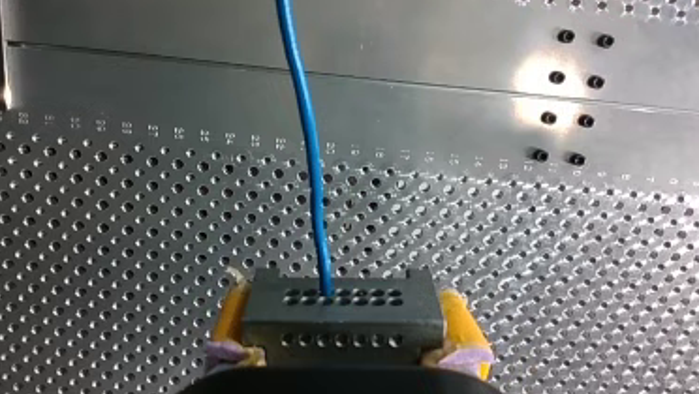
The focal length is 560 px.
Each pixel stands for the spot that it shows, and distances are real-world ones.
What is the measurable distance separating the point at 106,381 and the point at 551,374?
40.4 centimetres

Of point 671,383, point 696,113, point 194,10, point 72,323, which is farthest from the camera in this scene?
point 671,383

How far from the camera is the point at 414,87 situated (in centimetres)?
44.0

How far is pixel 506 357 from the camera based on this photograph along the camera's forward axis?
1.665 feet

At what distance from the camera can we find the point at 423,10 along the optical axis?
0.426 m

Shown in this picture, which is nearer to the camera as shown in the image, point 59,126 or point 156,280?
point 59,126

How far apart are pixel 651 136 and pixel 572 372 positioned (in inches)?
8.61

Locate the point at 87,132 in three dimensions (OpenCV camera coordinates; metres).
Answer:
(-0.205, -0.051, 0.442)

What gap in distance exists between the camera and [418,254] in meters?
0.479

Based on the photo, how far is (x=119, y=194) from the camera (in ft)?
1.504

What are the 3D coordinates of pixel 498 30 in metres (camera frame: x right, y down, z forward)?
(0.111, -0.124, 0.431)

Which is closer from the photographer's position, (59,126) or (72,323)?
(59,126)

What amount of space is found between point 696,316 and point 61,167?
552mm

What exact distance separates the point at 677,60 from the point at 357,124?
0.809ft

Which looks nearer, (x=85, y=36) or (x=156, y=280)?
(x=85, y=36)

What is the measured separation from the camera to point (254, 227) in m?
0.467

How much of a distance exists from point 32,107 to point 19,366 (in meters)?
0.236

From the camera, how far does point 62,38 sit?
423 millimetres

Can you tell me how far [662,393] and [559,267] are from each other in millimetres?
167

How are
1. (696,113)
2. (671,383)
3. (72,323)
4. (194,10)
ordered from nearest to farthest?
(194,10), (696,113), (72,323), (671,383)

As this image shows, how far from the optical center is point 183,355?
0.497 m

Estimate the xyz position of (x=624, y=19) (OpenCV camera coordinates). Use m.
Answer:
(0.204, -0.131, 0.432)

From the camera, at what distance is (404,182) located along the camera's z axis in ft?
1.523
